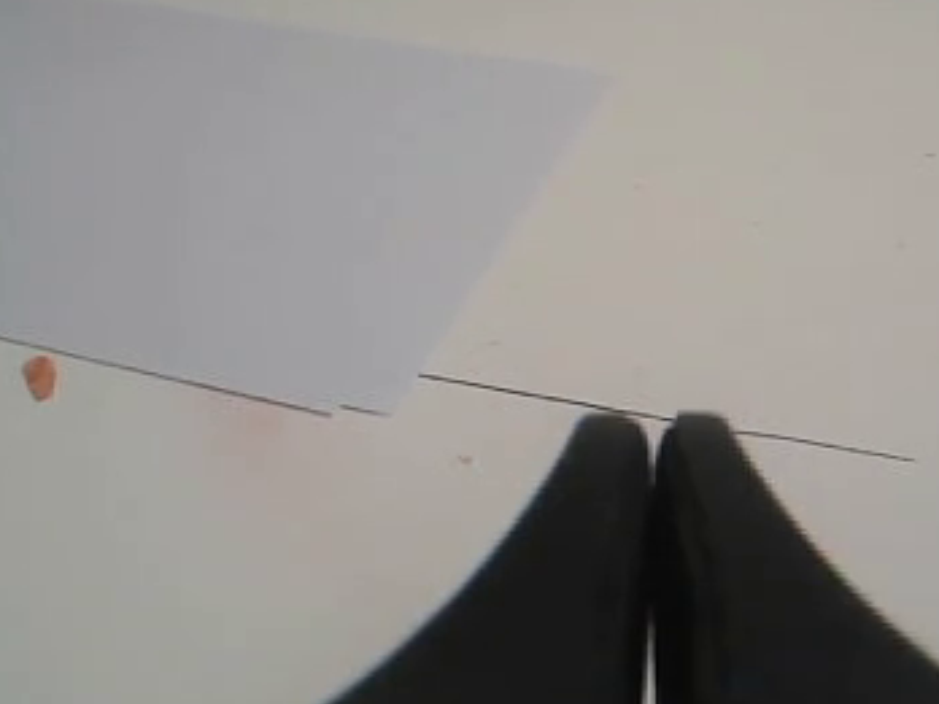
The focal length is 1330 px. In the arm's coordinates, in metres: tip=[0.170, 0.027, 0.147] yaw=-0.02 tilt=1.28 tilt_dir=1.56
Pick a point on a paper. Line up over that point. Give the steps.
Paper: pixel (252, 209)
Where the gripper would land: below the picture
Gap right in the picture ≈ -0.133 m
Gap up in the picture ≈ 0.296 m
Picture right, in the arm's axes = (cos(yaw), sin(yaw)) = (cos(-0.02), sin(-0.02)) = (1.000, -0.020)
Picture up, in the arm's axes = (-sin(yaw), cos(yaw)) = (0.020, 1.000)
Move = gap right × picture right + gap up × picture up = -0.133 × (1.000, -0.020) + 0.296 × (0.020, 1.000) = (-0.127, 0.299) m
Goal = tip + move = (0.170, 0.027) + (-0.127, 0.299) = (0.043, 0.326) m
Length of the move = √((-0.127)² + 0.299²) = 0.325 m
Lined up to begin with (within 0.02 m)? 0.325 ≥ 0.02, so no
